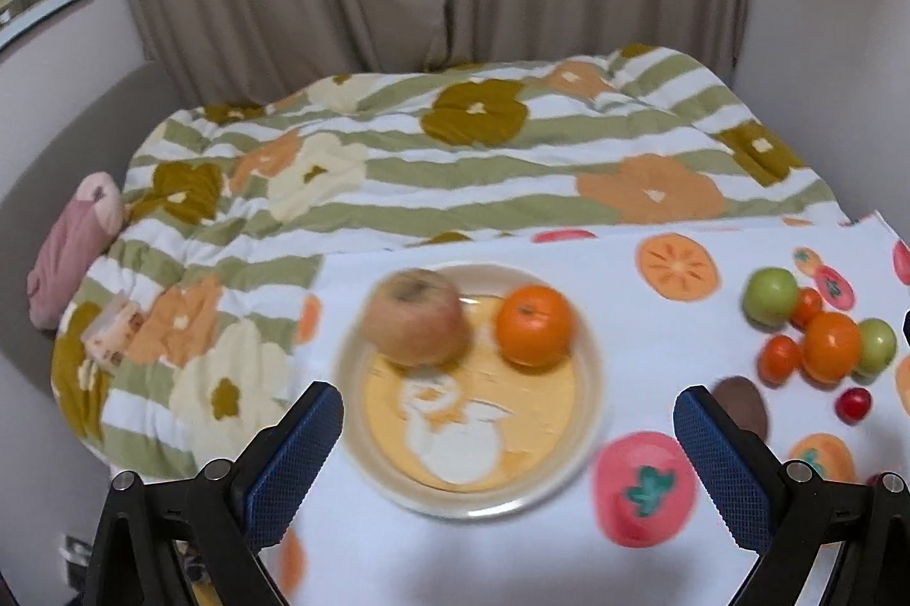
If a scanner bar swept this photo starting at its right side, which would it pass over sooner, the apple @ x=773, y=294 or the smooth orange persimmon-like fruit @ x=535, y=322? The apple.
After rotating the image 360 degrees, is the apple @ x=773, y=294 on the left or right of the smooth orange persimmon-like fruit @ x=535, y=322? Right.
